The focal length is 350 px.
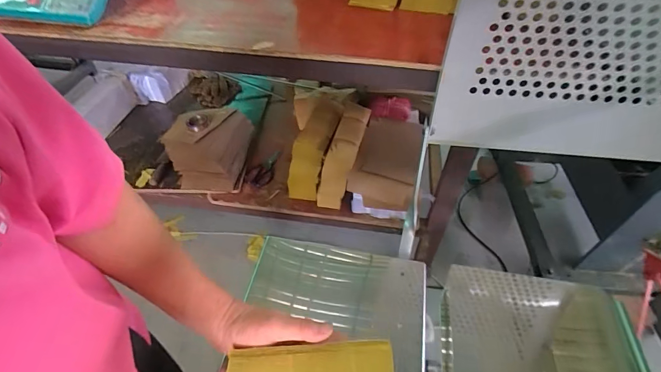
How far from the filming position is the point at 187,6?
87.5 cm

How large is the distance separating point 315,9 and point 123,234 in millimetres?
718

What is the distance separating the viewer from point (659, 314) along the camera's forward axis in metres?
1.07

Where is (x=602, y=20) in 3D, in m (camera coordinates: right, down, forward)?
(0.356, -0.217, 0.458)

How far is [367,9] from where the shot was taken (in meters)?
0.87

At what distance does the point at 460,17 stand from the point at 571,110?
0.25 m

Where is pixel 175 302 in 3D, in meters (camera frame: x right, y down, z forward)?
(-0.157, 0.118, 0.356)

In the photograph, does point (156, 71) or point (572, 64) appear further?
point (156, 71)

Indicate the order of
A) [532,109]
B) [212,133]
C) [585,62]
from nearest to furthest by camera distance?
[585,62] < [532,109] < [212,133]

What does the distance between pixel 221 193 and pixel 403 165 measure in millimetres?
583

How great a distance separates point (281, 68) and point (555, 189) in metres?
1.53

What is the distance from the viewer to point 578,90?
535mm

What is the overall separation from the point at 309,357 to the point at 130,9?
0.87 m

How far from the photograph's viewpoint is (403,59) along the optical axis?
70.5 cm

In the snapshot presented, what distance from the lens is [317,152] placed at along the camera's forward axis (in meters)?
0.99

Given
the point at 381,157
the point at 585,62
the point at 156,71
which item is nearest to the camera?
the point at 585,62

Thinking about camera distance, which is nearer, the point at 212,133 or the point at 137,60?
the point at 137,60

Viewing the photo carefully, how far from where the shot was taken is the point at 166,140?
3.804 ft

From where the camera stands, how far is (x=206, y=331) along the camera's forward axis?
1.182 feet

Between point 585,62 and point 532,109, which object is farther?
point 532,109

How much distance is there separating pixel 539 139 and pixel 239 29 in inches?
25.96

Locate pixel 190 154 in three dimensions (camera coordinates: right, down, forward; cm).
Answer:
(-44.6, -10.2, 111.7)

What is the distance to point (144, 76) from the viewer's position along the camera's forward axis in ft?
4.59
